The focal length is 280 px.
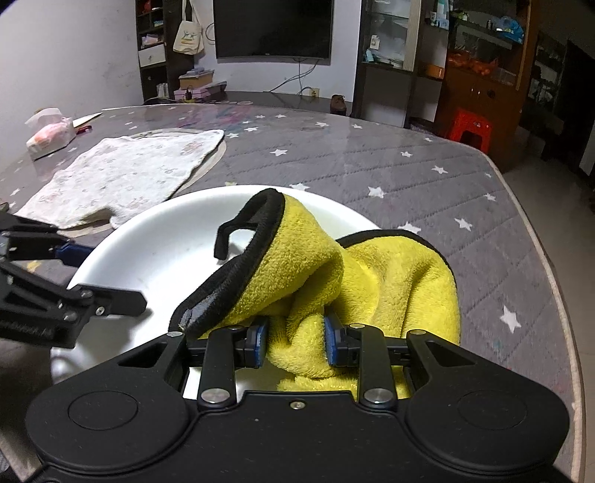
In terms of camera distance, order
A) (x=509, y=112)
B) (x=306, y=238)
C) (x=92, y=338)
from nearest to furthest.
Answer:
1. (x=306, y=238)
2. (x=92, y=338)
3. (x=509, y=112)

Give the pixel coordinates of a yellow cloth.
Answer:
(372, 275)

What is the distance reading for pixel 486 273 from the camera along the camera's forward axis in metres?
0.22

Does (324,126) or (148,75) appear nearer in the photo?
(324,126)

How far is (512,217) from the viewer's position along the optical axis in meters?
0.29

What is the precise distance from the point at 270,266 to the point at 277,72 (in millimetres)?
2486

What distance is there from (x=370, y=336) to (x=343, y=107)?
77.71 inches

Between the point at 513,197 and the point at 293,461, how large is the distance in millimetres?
467

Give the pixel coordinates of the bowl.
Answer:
[167, 242]

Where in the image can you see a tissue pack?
[50, 136]

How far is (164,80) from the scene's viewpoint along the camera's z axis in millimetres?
2129

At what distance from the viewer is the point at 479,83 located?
5.002 feet

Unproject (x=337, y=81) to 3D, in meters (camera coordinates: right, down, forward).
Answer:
(0.327, -1.349, 1.977)

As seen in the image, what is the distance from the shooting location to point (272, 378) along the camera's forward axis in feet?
0.43

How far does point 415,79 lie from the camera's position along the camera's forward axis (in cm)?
152.0

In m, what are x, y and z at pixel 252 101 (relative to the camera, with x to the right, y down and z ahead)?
(-0.355, -1.159, 1.985)

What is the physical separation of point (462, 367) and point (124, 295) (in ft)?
0.59

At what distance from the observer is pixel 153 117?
549 millimetres

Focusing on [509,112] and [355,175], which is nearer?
[355,175]

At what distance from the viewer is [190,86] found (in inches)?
80.39
